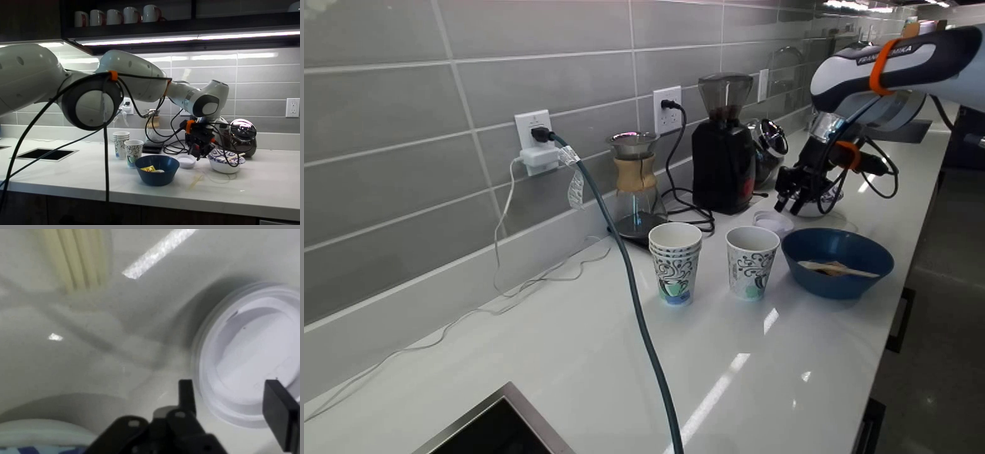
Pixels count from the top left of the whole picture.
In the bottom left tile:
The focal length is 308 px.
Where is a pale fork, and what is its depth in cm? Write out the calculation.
Location: (76, 250)
Endpoints: (49, 251), (105, 242)
Span in the image = √((105 − 49)² + (251 − 242)²) = 57 px
Real span ≈ 2.8 cm
Distance from the camera = focal length × real span / span in the image = 308 × 2.8 / 57 = 15.1 cm
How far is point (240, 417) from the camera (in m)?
0.22
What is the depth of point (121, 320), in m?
0.18
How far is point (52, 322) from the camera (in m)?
0.16
